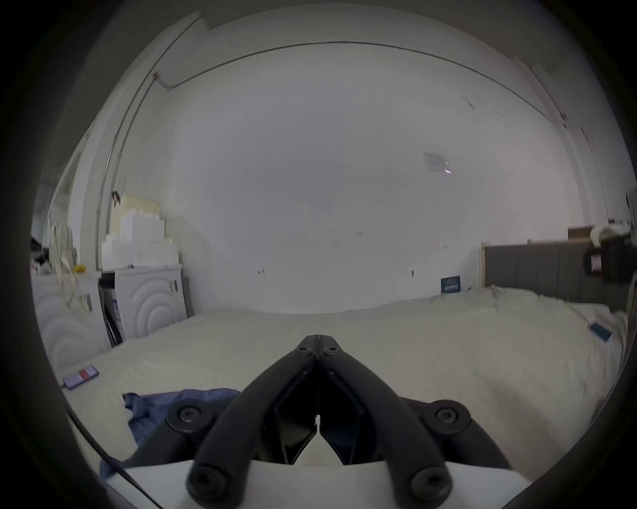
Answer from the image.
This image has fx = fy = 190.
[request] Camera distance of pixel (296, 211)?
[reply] 115.5 centimeters
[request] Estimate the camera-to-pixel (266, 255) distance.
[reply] 117.0 centimeters
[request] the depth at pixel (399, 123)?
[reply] 111.7 centimeters
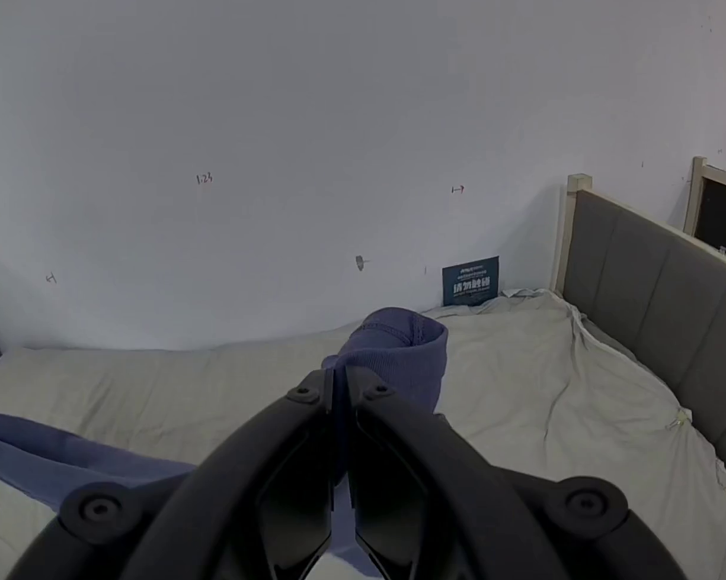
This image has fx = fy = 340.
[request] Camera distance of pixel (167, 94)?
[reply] 59.3 centimeters
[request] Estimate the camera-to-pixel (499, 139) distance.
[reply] 77.1 centimeters
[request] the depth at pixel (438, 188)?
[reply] 81.4 centimeters
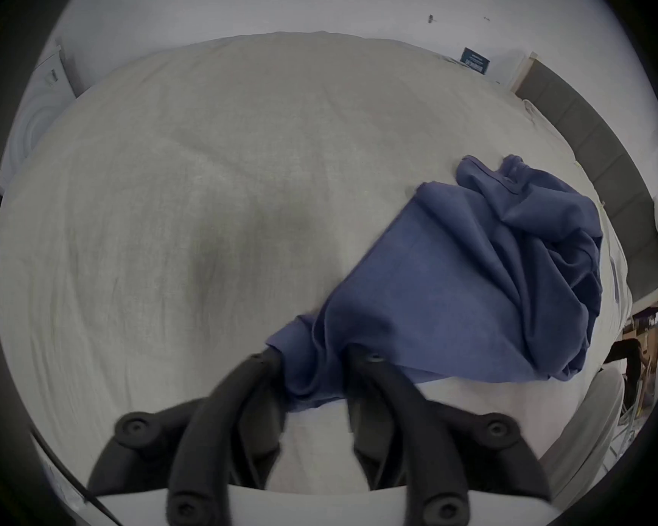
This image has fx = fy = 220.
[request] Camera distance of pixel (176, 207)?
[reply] 13.0 centimeters
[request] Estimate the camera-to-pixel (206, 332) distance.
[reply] 10.8 centimeters
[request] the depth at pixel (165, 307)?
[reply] 10.7 centimeters
